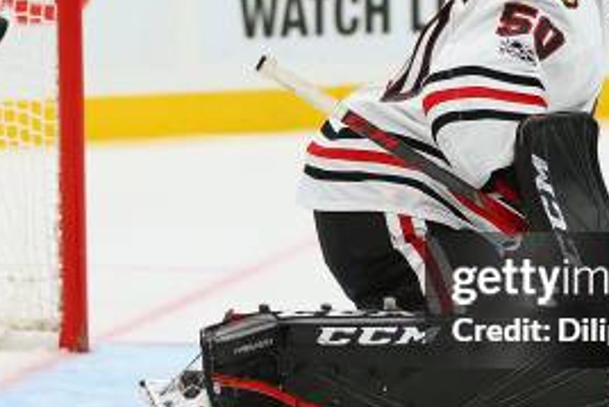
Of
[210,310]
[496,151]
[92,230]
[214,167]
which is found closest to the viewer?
[496,151]

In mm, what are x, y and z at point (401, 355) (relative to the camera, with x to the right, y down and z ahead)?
(144, 227, 7714)

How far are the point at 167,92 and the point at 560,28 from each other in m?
9.12

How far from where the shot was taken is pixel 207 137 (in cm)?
1681

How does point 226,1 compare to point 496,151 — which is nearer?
point 496,151

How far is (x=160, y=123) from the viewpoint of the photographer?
1678cm

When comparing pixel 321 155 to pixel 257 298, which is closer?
pixel 321 155

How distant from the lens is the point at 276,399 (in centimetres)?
771

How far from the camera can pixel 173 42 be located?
16.8 meters

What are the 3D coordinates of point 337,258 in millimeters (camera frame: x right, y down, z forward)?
(53, 88, 8384)

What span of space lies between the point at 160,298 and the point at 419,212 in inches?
115

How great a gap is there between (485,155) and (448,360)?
31cm

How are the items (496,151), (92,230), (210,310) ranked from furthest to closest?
(92,230), (210,310), (496,151)

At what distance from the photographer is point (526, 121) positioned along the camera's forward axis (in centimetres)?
756

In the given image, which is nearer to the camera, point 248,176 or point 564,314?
point 564,314

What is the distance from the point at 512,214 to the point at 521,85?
1.10ft

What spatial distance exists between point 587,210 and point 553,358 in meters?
0.29

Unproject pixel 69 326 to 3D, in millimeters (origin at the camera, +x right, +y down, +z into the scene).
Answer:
(-442, 230, 9729)

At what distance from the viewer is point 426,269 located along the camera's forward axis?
317 inches

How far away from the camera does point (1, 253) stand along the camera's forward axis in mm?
10361

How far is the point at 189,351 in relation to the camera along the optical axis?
971cm

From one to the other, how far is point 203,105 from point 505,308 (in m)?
9.23

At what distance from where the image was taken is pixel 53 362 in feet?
31.2
